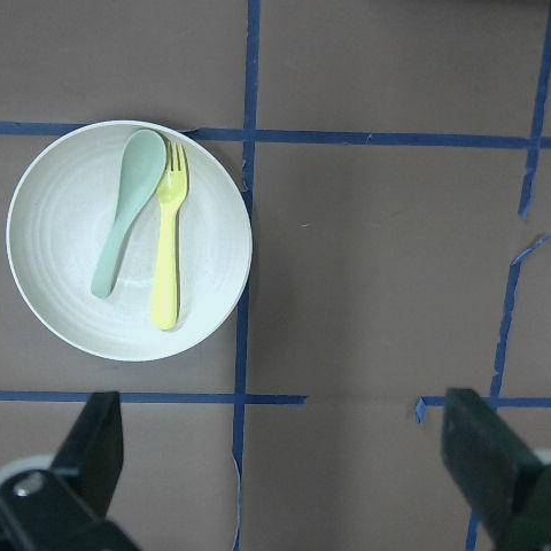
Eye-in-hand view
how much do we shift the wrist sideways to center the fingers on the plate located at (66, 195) 16.6 cm to the left
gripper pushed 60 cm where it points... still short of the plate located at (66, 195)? Nope
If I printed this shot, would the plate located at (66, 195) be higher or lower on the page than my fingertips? Higher
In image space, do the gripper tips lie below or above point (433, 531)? Above
